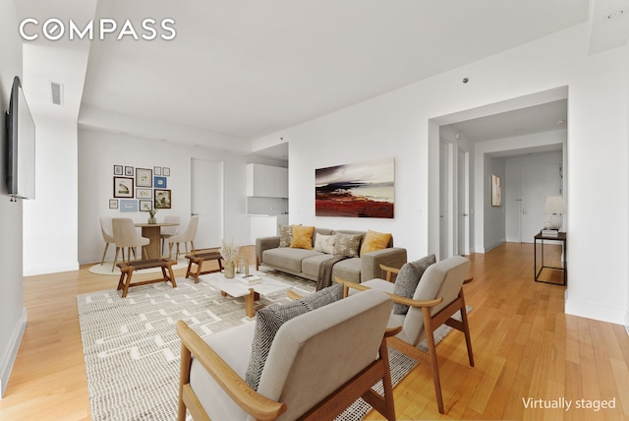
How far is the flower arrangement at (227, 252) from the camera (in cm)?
311.5
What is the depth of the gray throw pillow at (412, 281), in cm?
173.9
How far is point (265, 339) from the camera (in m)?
0.92
